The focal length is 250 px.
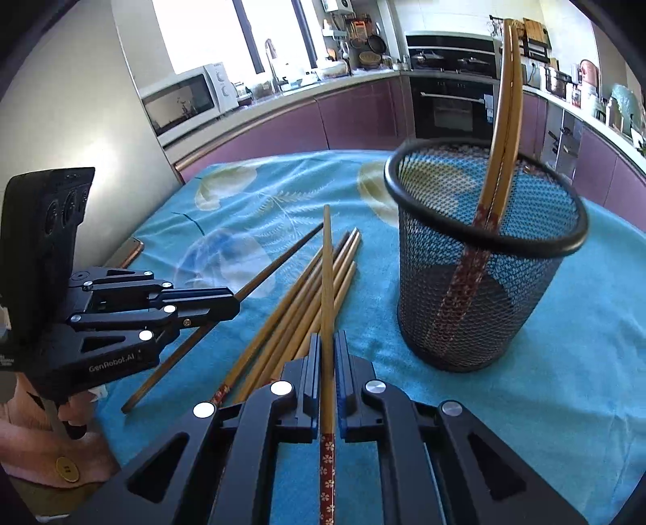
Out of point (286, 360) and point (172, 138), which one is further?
point (172, 138)

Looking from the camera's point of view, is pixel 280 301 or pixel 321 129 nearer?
pixel 280 301

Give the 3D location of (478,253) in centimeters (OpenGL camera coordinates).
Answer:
(4.6, 0.8, -6.4)

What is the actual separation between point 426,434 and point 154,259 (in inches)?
13.79

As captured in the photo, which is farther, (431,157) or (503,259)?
(431,157)

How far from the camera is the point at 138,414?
13.6 centimetres

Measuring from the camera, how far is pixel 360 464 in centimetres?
10.0

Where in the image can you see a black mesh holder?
[524, 282]

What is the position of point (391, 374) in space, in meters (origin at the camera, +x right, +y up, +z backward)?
(0.037, -0.054, -0.130)

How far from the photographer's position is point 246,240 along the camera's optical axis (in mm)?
248

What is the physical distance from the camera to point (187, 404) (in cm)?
13.9

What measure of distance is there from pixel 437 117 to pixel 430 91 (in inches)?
10.21

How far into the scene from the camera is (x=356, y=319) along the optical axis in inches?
6.28

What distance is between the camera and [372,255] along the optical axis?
194 mm

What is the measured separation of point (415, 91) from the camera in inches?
63.62

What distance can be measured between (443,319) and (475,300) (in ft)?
0.073

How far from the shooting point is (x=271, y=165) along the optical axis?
349 millimetres

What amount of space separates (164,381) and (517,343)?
0.831 feet
